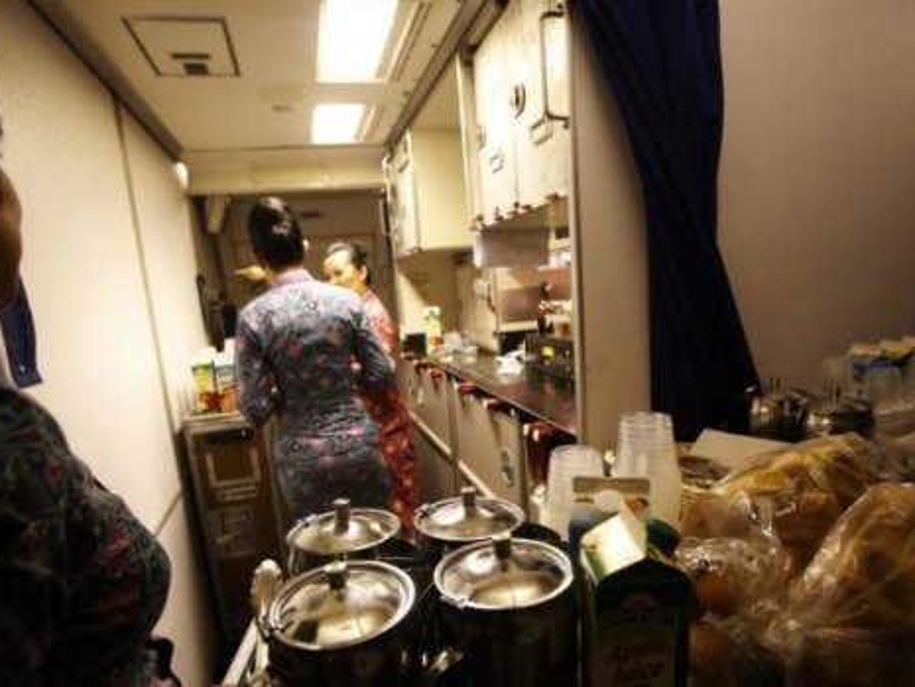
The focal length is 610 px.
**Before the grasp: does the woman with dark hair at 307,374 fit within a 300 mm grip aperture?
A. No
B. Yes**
A

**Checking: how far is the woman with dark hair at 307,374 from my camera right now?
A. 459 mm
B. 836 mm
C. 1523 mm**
C

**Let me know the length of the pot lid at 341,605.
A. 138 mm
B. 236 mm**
A

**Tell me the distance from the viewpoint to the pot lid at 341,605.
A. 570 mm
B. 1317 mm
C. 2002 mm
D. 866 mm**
A

